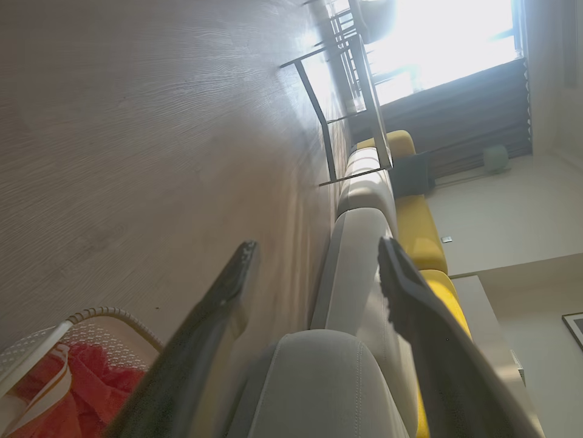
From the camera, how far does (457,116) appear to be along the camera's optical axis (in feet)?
11.657

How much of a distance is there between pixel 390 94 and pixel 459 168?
4.590ft

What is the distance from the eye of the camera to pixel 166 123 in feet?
2.581

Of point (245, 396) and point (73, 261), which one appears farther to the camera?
point (245, 396)

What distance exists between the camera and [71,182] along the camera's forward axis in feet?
1.783

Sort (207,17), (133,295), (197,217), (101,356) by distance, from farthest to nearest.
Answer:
(207,17), (197,217), (133,295), (101,356)

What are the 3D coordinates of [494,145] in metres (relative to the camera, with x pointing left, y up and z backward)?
(-2.686, 0.985, -3.606)

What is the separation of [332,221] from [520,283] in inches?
76.09

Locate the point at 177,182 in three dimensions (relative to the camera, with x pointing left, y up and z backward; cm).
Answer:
(28.3, 9.4, -77.5)

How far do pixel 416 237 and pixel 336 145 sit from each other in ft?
3.393

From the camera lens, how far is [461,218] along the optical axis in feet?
10.151

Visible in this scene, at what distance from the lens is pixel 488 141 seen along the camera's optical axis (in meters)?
3.601

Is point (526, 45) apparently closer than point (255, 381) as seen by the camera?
No

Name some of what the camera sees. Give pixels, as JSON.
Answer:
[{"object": "basket", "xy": [13, 365]}]

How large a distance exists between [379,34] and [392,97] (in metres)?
0.853

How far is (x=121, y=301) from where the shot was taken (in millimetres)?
575

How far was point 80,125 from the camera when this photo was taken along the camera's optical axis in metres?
0.578

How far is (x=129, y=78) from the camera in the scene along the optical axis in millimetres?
705
